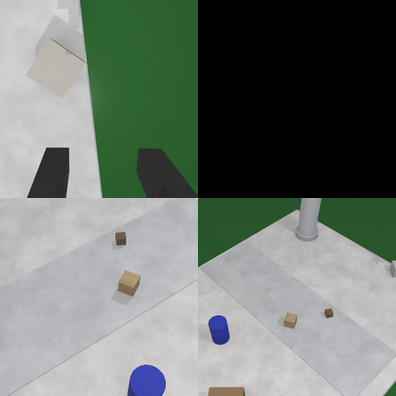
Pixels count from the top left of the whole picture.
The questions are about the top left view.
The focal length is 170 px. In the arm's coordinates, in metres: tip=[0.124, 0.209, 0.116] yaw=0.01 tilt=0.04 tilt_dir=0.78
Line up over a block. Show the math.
Block: at (55, 68)
Going straight down, the gripper lands at: (89, 97)
Offset right in the image ≈ -0.036 m
Offset up in the image ≈ 0.040 m
Image right, in the arm's axes = (cos(yaw), sin(yaw)) = (cos(0.01), sin(0.01)) = (1.000, 0.010)
Image up, in the arm's axes = (-sin(yaw), cos(yaw)) = (-0.010, 1.000)
Move = offset right × image right + offset up × image up = -0.036 × (1.000, 0.010) + 0.040 × (-0.010, 1.000) = (-0.036, 0.040) m
Target = tip + move = (0.124, 0.209) + (-0.036, 0.040) = (0.088, 0.249) m
Length of the move = √((-0.036)² + 0.040²) = 0.054 m
Lined up before the move (within 0.02 m)? 0.054 ≥ 0.02, so no
